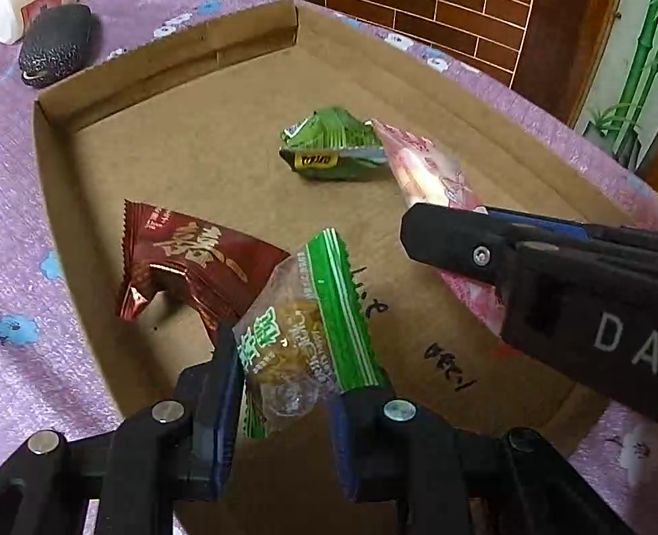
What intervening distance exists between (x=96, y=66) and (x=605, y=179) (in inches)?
12.84

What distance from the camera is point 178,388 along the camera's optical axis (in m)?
0.089

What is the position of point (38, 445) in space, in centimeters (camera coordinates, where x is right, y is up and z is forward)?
(-5.6, -3.8, 6.2)

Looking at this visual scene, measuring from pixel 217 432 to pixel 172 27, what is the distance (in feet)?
1.149

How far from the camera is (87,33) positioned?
276 millimetres

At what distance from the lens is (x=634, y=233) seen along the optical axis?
0.113m

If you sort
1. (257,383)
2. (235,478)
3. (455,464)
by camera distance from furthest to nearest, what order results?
(235,478), (257,383), (455,464)

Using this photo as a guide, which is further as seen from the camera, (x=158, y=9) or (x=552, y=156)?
(x=158, y=9)

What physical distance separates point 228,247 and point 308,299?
0.068 meters

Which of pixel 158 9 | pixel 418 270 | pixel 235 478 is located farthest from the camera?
pixel 158 9

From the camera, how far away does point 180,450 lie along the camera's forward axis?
74 mm

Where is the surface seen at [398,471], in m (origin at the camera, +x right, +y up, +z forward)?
(0.014, -0.040, 0.073)

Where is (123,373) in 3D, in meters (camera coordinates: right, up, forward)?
(-0.067, -0.037, 0.123)

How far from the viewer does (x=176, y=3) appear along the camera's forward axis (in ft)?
1.093

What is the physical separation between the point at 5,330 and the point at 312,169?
168mm

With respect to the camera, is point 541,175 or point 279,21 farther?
point 279,21

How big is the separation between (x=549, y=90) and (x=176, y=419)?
905mm

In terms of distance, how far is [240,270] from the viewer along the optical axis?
0.499 ft

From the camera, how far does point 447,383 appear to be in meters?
0.150

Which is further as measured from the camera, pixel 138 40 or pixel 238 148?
pixel 138 40

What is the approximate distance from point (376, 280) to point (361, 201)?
0.046 meters

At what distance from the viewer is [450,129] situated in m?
0.225

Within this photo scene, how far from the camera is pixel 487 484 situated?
0.071 meters
